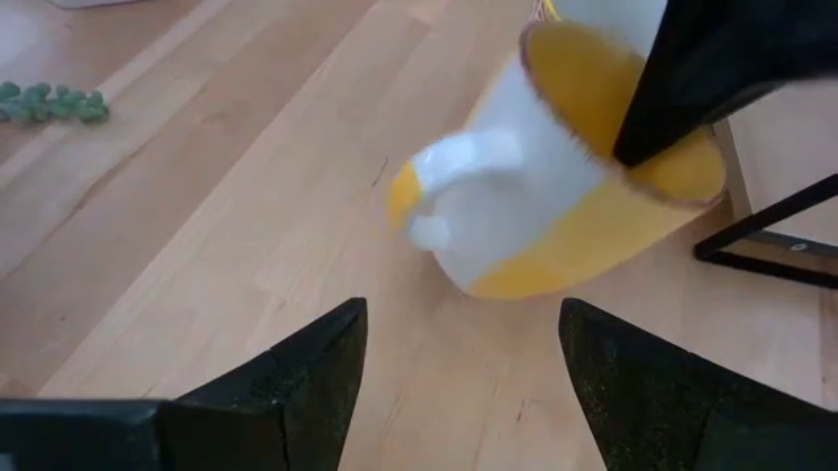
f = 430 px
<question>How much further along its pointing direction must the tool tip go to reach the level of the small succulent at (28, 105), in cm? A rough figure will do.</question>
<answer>about 13 centimetres</answer>
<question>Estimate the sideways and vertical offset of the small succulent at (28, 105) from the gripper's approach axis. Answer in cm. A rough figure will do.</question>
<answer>left 22 centimetres, then up 5 centimetres</answer>
